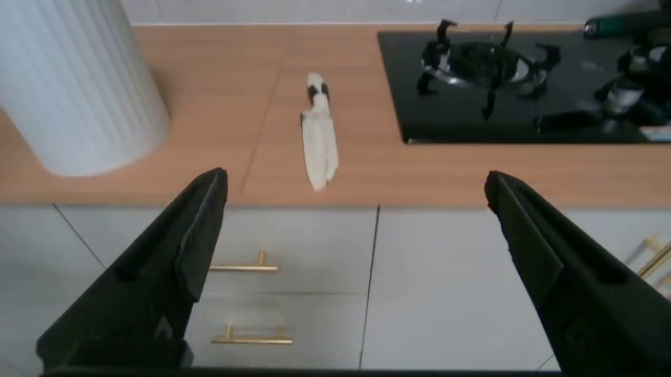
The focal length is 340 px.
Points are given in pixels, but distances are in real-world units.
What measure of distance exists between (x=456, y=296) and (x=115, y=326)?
585 mm

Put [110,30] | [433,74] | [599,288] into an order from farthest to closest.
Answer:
1. [433,74]
2. [110,30]
3. [599,288]

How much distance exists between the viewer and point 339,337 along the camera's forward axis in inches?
27.55

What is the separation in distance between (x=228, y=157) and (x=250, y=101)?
0.136m

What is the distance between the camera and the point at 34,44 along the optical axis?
1.019 ft

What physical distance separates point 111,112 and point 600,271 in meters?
0.450

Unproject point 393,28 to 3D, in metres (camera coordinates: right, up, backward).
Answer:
(0.137, 0.362, -0.775)

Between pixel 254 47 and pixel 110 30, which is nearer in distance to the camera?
pixel 110 30

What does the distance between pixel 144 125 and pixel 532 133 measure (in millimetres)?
505

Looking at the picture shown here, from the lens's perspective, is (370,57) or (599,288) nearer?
(599,288)

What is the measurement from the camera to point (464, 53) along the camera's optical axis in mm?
607

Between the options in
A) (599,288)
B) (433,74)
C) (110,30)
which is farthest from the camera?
(433,74)

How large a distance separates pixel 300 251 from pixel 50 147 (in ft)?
1.014

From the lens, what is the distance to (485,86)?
54.9 centimetres

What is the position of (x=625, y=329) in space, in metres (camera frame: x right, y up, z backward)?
(0.056, -0.027, -0.065)

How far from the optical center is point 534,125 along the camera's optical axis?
1.570 ft

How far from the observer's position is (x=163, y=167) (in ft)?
1.320

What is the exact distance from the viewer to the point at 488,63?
58.0cm

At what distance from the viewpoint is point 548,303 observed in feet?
0.294

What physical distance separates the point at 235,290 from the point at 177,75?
374mm

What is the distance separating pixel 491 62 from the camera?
58.3 cm

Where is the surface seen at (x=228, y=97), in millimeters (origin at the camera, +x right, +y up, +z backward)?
(-159, 136, -516)

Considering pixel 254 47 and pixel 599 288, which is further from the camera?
pixel 254 47
